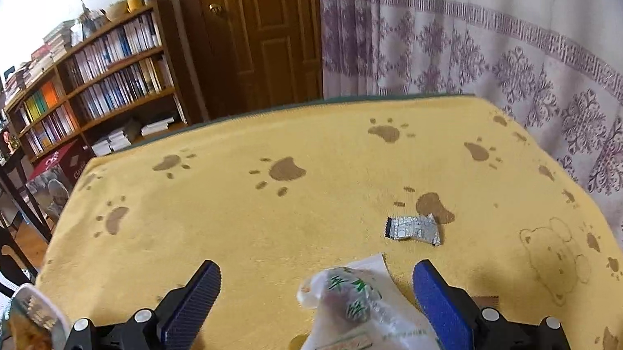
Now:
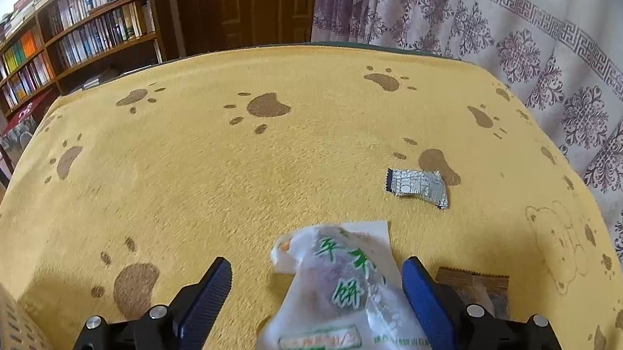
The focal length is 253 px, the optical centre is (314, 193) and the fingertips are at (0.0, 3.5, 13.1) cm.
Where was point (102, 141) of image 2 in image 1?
[146, 204]
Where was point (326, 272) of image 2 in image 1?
[338, 299]
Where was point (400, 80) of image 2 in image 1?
[401, 129]
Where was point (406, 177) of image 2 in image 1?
[402, 224]
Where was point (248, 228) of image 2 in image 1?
[278, 274]
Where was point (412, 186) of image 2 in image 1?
[407, 231]
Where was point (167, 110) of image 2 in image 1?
[200, 176]
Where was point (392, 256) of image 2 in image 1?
[393, 282]
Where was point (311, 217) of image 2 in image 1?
[326, 263]
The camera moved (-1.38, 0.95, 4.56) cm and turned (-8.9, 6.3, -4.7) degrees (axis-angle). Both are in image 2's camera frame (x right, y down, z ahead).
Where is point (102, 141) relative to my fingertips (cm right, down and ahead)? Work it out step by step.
In image 1: (146, 204)
Lens distortion: too large to triangulate
Depth ≈ 18.4 cm
Right of the camera ≈ -21.5 cm
Down from the camera ≈ -5.3 cm
From the fingertips = (right, down, depth) − fingertips = (-21.5, -5.3, 18.4) − (0.0, 3.5, 13.1) = (-21.5, -8.8, 5.3) cm
If I closed now, would that point be between the fingertips? no
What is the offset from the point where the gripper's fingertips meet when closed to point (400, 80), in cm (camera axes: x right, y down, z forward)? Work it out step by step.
In image 1: (401, 129)
Lens distortion: too large to triangulate
Depth ≈ 28.3 cm
Right of the camera ≈ 10.9 cm
Down from the camera ≈ -14.3 cm
From the fingertips = (right, down, depth) − fingertips = (10.9, -14.3, 28.3) − (0.0, 3.5, 13.1) = (10.9, -17.8, 15.2) cm
If I closed now, would that point be between the fingertips? no
